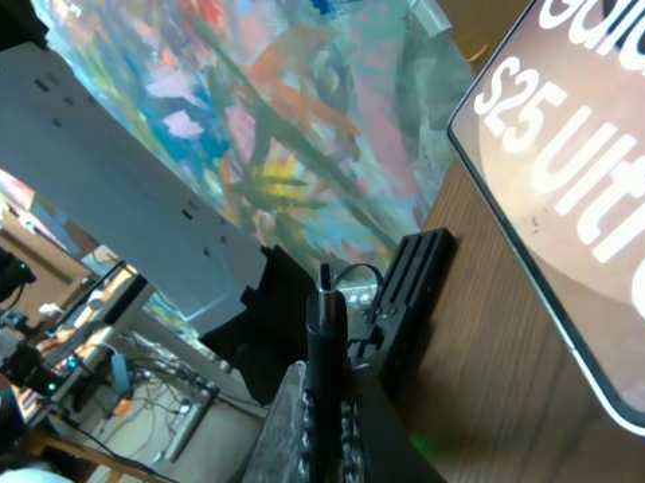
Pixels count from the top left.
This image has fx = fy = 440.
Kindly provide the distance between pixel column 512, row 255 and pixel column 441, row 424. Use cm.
16.3
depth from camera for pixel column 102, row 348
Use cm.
131.2
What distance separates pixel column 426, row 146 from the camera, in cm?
87.3
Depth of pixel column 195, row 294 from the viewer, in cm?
27.9
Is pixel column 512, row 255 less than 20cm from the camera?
no
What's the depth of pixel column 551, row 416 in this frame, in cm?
27.3
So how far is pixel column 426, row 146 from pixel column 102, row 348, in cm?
110.7
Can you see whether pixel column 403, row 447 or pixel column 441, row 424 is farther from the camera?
pixel column 441, row 424
